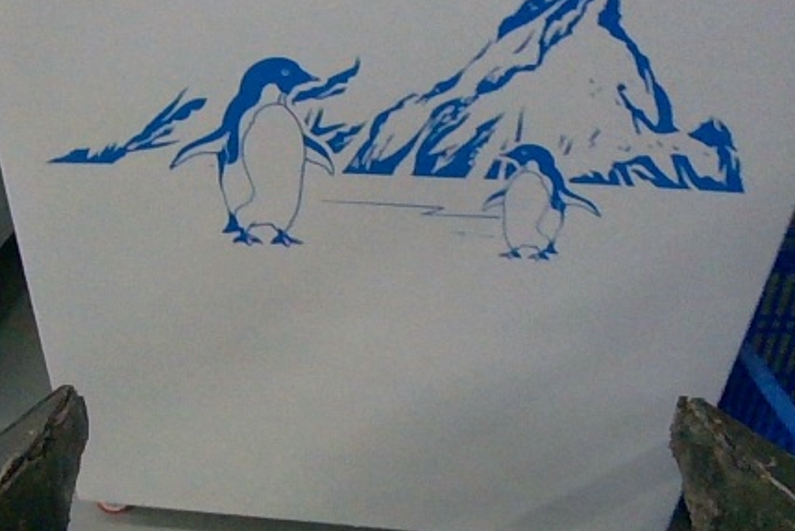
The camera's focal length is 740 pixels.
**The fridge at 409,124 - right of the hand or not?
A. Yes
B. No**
A

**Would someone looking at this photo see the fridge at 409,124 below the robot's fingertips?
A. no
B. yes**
A

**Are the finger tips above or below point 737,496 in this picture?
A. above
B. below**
A

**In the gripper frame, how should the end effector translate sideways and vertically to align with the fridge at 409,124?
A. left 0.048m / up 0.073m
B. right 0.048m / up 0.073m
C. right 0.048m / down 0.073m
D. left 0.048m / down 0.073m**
C

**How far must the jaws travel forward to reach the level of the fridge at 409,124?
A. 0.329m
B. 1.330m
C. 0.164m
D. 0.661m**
A

